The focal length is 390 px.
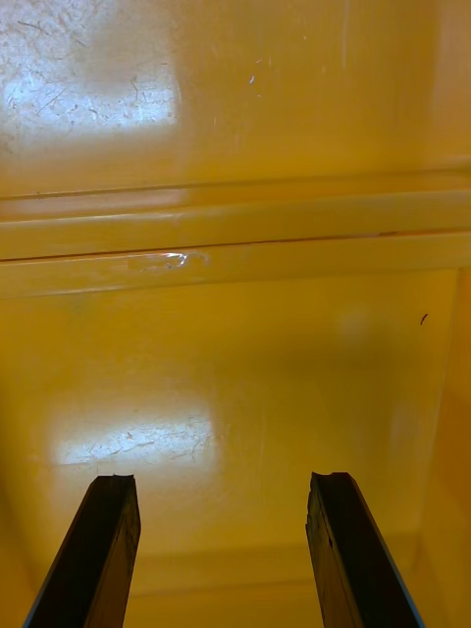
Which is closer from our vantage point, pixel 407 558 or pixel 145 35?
pixel 145 35

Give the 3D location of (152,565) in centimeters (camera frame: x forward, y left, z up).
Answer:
(29.4, 5.7, -20.1)

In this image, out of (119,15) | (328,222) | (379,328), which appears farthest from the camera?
(379,328)

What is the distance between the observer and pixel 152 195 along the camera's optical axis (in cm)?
20.0

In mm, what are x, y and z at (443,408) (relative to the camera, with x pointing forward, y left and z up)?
(253, -143, -69)

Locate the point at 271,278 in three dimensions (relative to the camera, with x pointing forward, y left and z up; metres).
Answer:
(0.155, -0.018, 0.011)

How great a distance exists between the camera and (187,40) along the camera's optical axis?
18.0cm

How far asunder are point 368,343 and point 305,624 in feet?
0.731

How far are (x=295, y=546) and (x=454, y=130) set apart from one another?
0.298 meters

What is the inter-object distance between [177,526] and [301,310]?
0.187m

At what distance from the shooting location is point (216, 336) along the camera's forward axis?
0.231m

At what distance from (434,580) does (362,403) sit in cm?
15.5

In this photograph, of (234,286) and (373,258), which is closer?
(373,258)

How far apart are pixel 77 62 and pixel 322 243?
0.477ft

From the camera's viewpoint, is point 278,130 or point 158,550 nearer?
point 278,130

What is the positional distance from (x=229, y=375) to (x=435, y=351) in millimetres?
130

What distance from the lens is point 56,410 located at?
9.62 inches

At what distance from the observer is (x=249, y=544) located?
0.951 ft

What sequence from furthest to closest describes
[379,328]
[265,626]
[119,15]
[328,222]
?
[265,626] → [379,328] → [119,15] → [328,222]

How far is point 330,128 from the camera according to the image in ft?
0.640

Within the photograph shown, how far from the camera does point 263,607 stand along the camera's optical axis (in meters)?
0.294

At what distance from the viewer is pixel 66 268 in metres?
0.150

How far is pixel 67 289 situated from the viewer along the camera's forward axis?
6.03 inches
